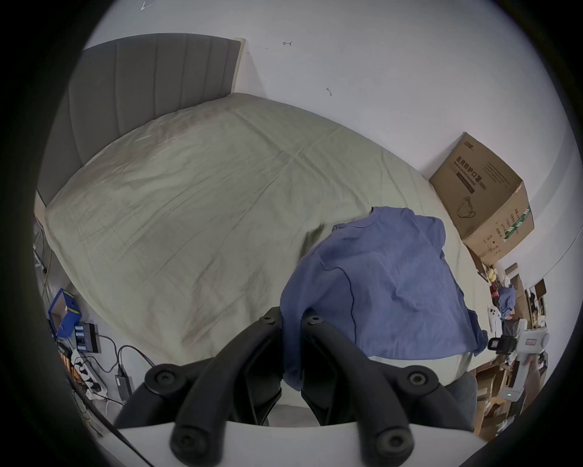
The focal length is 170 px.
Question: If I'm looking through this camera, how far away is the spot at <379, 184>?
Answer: 20.4 in

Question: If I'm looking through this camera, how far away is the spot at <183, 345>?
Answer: 5.6 in

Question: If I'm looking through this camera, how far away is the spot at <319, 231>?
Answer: 12.1 in

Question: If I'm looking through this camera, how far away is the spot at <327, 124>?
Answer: 30.9 in

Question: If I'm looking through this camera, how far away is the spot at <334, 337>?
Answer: 2.7 in

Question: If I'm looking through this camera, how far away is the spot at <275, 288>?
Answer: 8.8 in

